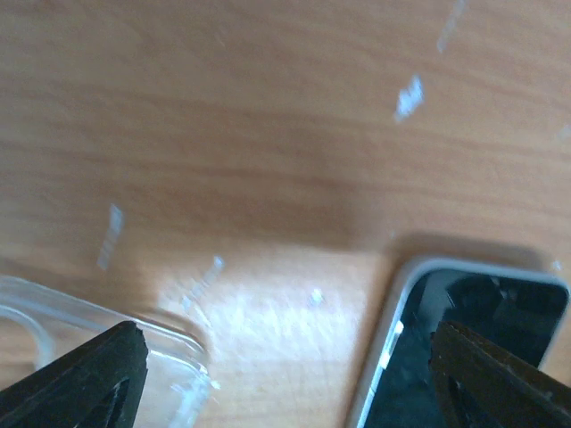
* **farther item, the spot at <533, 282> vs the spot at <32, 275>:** the spot at <533, 282>
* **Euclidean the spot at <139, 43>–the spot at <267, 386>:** 115 millimeters
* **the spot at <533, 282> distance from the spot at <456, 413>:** 68 millimeters
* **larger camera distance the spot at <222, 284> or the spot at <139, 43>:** the spot at <222, 284>
